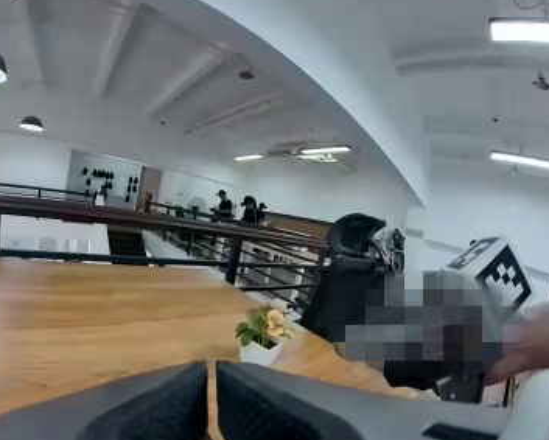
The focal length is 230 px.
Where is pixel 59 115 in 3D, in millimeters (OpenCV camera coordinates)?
(-4338, -2449, 3505)

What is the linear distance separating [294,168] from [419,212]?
3025 millimetres

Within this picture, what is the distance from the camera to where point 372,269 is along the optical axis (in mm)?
901

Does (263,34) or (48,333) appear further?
(263,34)

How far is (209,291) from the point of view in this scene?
826 millimetres

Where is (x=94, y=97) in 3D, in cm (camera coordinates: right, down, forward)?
(-376.5, -292.3, 396.5)

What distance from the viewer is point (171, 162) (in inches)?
203.45

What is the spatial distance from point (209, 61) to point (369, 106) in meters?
2.595

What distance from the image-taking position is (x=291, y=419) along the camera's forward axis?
0.198 feet

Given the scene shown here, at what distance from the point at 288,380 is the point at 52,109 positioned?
6113mm

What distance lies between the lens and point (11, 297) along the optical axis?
0.317 metres

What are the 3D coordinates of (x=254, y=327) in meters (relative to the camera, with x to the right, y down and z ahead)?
(-0.033, 0.212, 0.436)

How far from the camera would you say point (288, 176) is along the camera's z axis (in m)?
6.134

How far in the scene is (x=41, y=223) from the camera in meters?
3.289

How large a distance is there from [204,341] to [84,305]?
1.071 feet

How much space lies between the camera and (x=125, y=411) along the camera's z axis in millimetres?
46

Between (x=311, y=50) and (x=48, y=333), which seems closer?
(x=48, y=333)

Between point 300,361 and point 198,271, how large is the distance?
69.9 cm

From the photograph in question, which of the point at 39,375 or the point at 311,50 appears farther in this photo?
the point at 311,50

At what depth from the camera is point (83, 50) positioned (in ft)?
8.754

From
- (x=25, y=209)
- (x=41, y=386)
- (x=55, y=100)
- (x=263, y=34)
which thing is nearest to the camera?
(x=41, y=386)

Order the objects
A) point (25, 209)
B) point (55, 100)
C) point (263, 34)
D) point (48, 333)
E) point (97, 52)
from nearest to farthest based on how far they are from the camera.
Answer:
point (48, 333) < point (25, 209) < point (263, 34) < point (97, 52) < point (55, 100)

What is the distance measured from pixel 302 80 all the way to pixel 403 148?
232.1 cm
